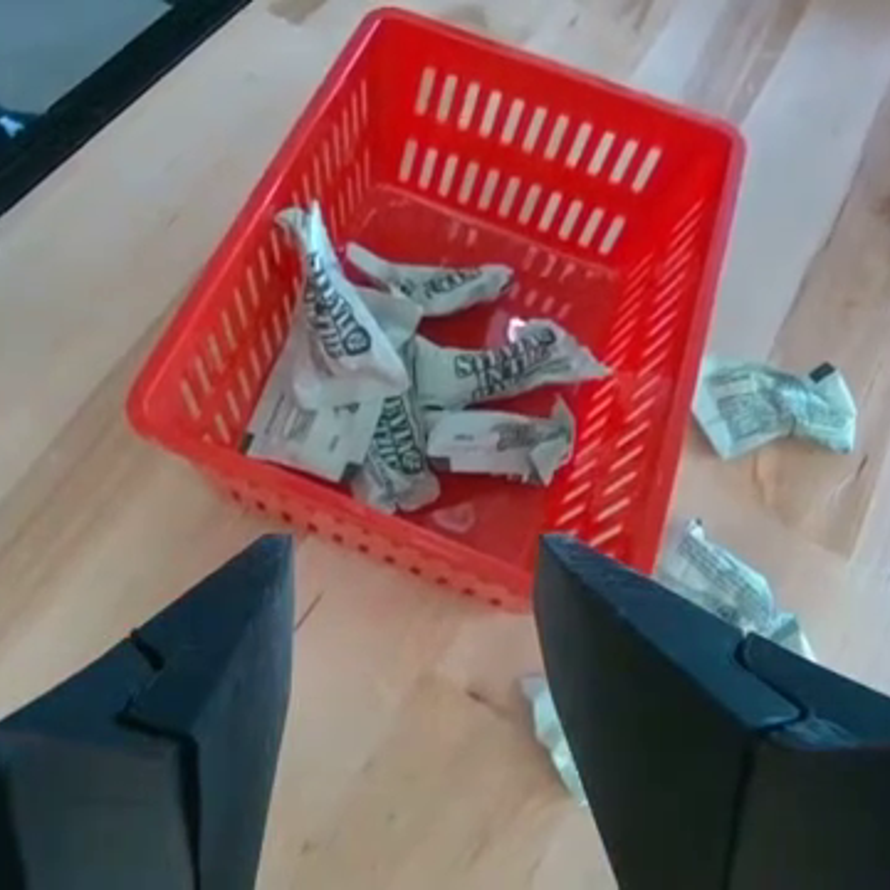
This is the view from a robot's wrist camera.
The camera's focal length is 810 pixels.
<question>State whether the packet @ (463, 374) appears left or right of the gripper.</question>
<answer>right</answer>
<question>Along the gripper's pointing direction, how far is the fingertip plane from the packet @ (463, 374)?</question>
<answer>0.119 m</answer>
